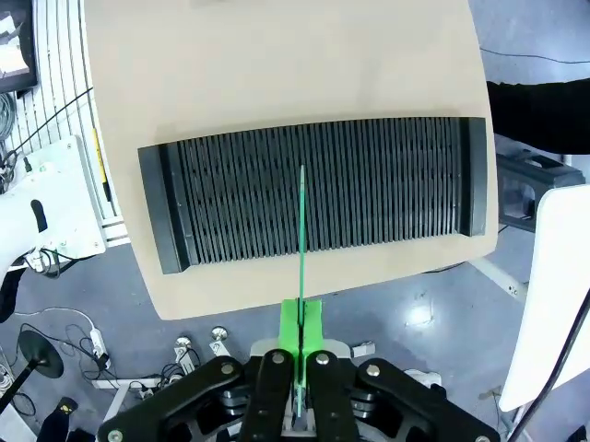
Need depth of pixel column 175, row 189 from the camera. About 42.4 cm
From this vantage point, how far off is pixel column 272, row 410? About 8.2 cm
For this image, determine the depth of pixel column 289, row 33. About 39.8 cm
